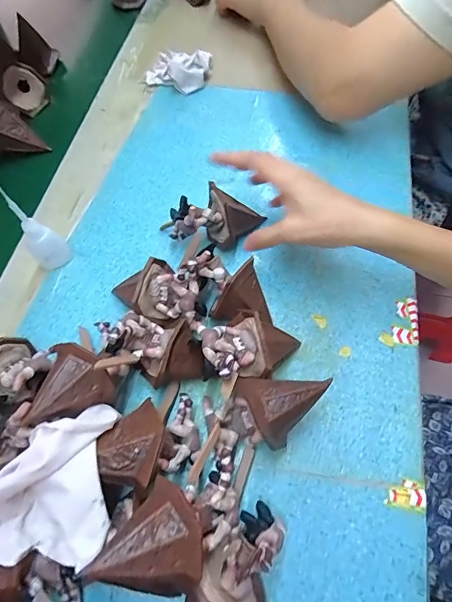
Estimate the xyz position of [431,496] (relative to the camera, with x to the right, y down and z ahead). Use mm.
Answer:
(234, 222, 419)

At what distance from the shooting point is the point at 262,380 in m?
0.299

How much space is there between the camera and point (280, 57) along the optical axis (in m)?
0.504

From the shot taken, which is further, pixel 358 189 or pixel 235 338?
pixel 358 189

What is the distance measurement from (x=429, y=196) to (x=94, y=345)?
1.791 feet

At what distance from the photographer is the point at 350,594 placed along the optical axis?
272 mm

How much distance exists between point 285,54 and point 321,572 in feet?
1.896

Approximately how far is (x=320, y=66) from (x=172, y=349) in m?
0.401

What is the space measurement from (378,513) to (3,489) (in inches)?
11.02

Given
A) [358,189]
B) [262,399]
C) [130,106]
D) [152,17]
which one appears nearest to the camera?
[262,399]

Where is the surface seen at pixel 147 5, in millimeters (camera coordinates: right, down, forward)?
(-133, -502, 626)

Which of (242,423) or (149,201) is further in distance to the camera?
(149,201)

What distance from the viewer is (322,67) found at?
1.514 feet

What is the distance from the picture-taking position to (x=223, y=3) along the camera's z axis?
0.580 metres

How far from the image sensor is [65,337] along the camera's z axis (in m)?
0.367

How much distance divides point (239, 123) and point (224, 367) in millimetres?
360

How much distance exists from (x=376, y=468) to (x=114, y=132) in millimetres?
495

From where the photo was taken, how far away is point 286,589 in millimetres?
274

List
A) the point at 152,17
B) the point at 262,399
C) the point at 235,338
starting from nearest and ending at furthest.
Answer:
the point at 262,399 < the point at 235,338 < the point at 152,17

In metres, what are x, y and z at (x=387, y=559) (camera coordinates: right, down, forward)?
(0.123, 0.197, 0.280)

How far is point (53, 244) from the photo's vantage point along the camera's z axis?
38.0 centimetres

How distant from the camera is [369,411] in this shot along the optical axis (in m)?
0.329

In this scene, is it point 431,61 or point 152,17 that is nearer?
point 431,61
